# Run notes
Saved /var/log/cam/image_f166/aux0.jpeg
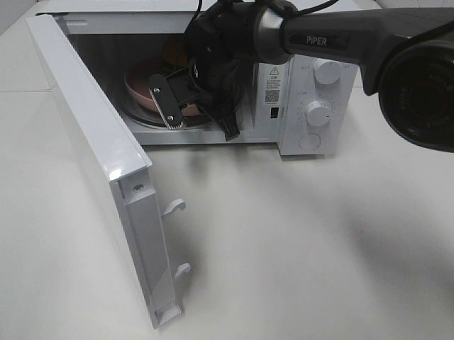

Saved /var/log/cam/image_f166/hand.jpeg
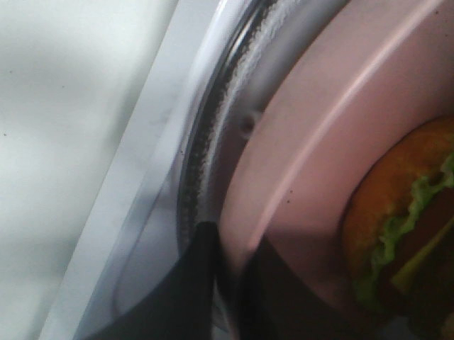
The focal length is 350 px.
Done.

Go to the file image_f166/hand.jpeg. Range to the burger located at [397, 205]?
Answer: 13.3 cm
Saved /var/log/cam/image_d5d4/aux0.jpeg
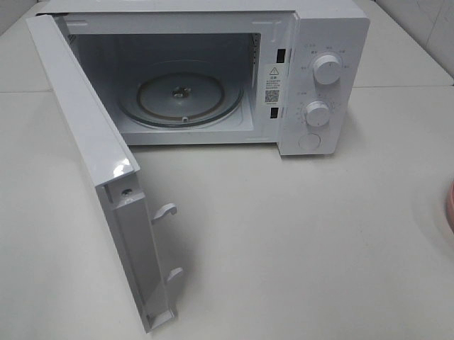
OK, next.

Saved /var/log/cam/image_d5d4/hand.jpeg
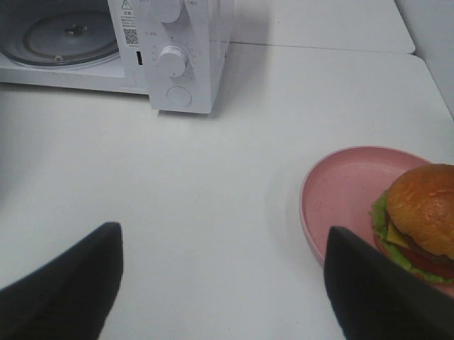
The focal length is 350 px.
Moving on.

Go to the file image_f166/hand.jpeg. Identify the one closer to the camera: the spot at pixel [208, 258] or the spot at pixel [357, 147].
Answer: The spot at pixel [208, 258]
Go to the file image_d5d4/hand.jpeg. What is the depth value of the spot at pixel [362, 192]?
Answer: 43.3 cm
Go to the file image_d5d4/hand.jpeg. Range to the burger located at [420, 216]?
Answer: 30.7 cm
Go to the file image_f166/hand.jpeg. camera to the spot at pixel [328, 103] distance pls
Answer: 7.4 cm
